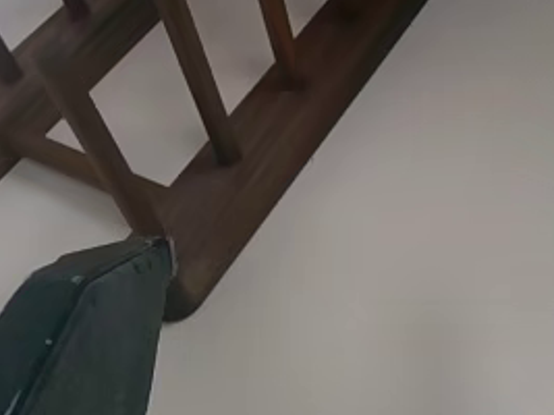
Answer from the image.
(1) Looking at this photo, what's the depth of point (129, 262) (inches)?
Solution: Looks like 3.6 in.
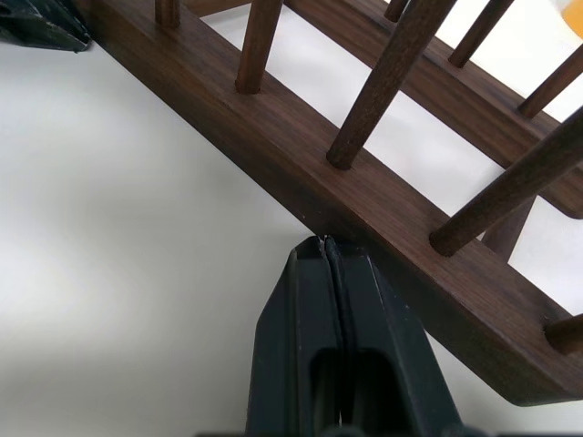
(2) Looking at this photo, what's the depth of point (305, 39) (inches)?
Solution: Looks like 7.0 in.
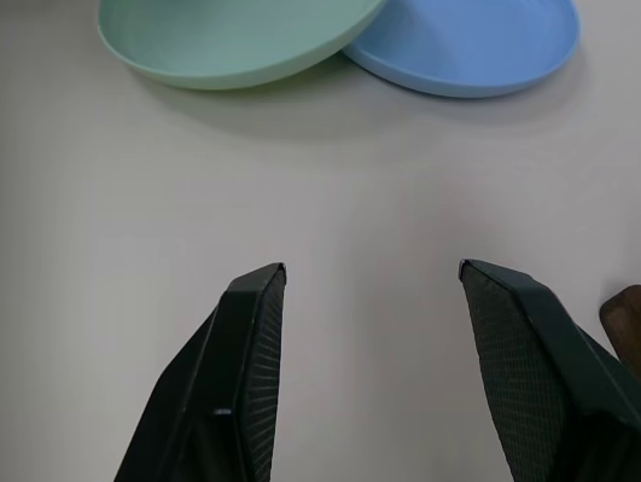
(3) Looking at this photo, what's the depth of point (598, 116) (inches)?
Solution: Looks like 11.5 in.
